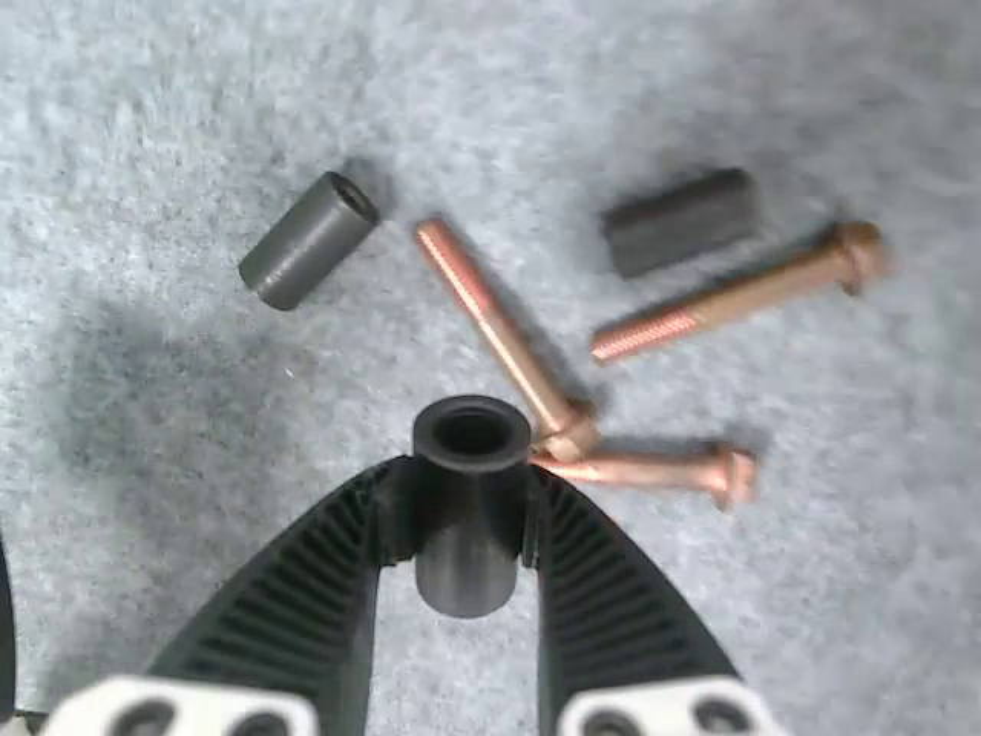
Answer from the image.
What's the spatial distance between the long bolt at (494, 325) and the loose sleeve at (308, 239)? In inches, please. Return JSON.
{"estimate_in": 2.0}
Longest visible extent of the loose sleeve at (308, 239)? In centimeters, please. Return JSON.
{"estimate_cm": 3.7}
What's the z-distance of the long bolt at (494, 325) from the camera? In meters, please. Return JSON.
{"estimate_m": 0.183}
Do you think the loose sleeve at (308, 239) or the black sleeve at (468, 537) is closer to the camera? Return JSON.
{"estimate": "black sleeve"}
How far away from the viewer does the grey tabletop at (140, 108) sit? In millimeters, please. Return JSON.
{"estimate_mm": 173}
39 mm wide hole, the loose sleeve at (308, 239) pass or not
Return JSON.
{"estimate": true}
